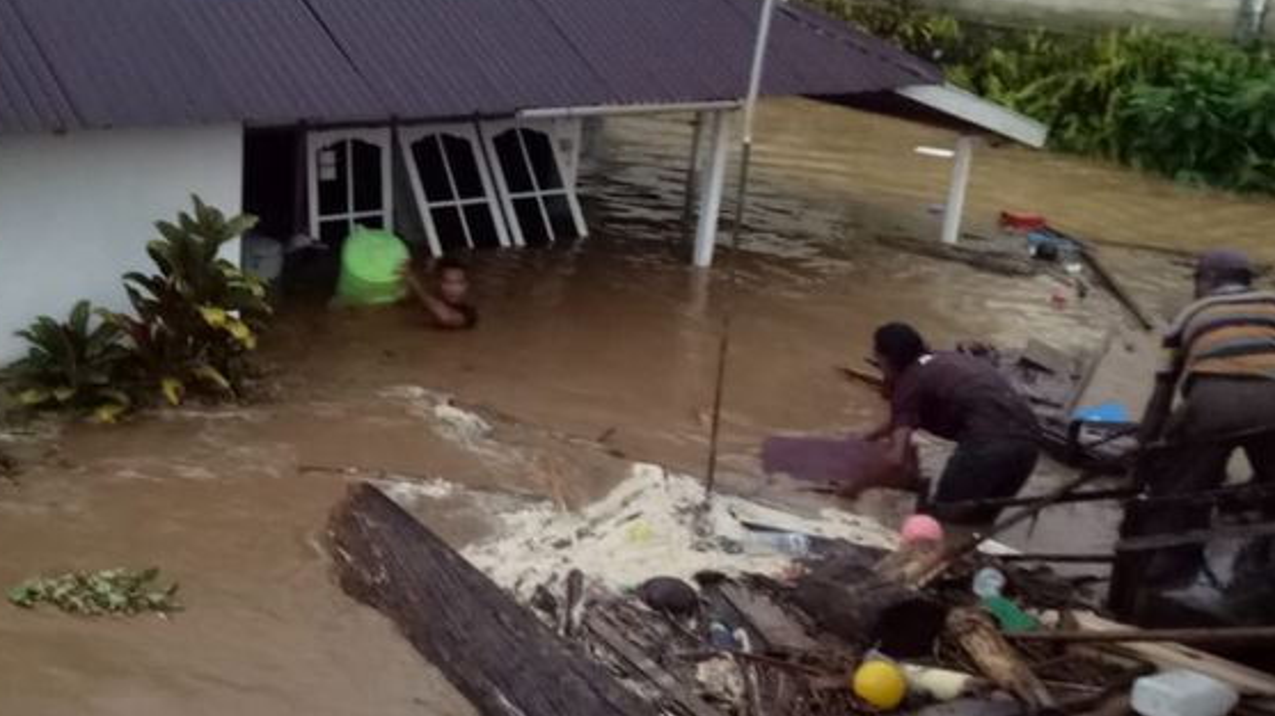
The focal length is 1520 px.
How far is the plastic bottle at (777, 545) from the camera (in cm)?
900.0
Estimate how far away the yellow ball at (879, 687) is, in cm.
737.9
